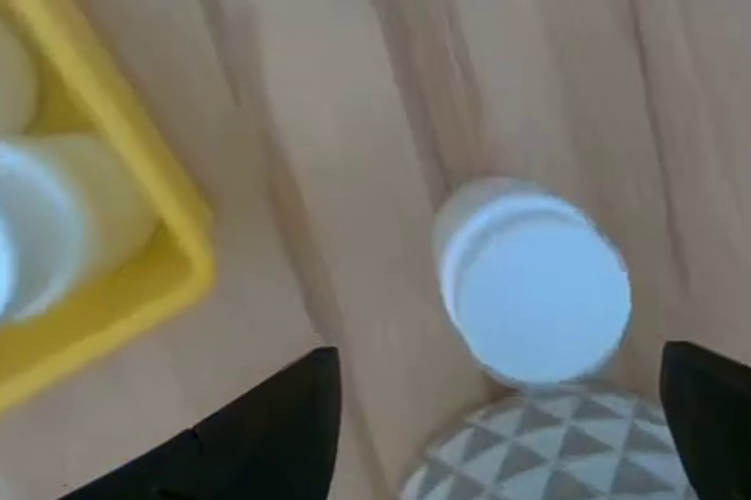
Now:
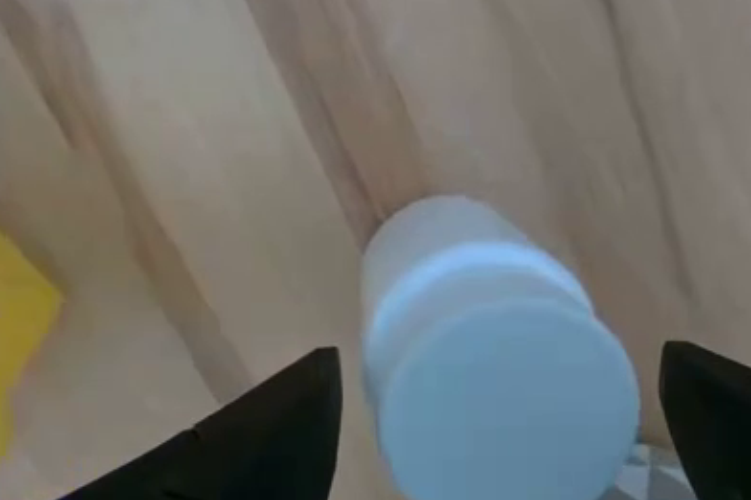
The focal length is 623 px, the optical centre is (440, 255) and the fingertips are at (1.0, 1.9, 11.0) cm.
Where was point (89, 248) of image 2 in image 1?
[236, 182]
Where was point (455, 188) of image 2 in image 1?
[510, 171]
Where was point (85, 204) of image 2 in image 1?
[239, 150]
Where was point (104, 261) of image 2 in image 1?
[245, 194]
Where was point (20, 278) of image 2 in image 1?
[184, 195]
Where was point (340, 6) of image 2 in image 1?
[444, 30]
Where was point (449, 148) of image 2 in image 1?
[509, 138]
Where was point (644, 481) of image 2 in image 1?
[623, 435]
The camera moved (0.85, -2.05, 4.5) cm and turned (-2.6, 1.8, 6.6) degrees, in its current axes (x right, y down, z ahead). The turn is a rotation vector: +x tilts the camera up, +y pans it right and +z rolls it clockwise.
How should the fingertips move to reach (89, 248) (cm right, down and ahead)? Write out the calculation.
In image 1: (236, 182)
Lens distortion: small
Without the rotation = (236, 182) rotated by (2.6, -1.8, -6.6) degrees = (204, 178)
Shift in x = 204 - 89 = 115 px
Pixels from centre = 204 - 440 = -236 px
Depth = (focal length × move right - pixels from centre × move ahead) / shift = (623 × 0.85 - (-236) × 4.5) / 115 = (529.55 - (-1062)) / 115 = 1591.55 / 115 = 13.8 cm
Right of the camera = (x - centre x) × depth / focal length = (89 - 440) × 13.8 / 623 = -7.8 cm
Down from the camera = (y - centre y) × depth / focal length = (248 - 255) × 13.8 / 623 = -0.2 cm
From the fingertips = (right, down, depth) - fingertips = (-7.8, -0.2, 13.8) - (1.0, 1.9, 11.0) = (-8.8, -2.1, 2.8) cm
Between the fingers? no
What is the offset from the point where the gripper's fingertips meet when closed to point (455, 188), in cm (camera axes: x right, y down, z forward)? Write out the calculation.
In image 1: (510, 171)
Lens distortion: small
Without the rotation = (510, 171) rotated by (2.6, -1.8, -6.6) degrees = (479, 136)
Shift in y = 136 - 188 = -52 px
Pixels from centre = 136 - 255 = -119 px
Depth = (focal length × move down - pixels from centre × move ahead) / shift = (623 × (-2.05) - (-119) × 4.5) / (-52) = (-1277.15 - (-535.5)) / (-52) = -741.65 / (-52) = 14.3 cm
Right of the camera = (x - centre x) × depth / focal length = (455 - 440) × 14.3 / 623 = 0.3 cm
Down from the camera = (y - centre y) × depth / focal length = (188 - 255) × 14.3 / 623 = -1.5 cm
From the fingertips = (right, down, depth) - fingertips = (0.3, -1.5, 14.3) - (1.0, 1.9, 11.0) = (-0.7, -3.4, 3.3) cm
Between the fingers? no
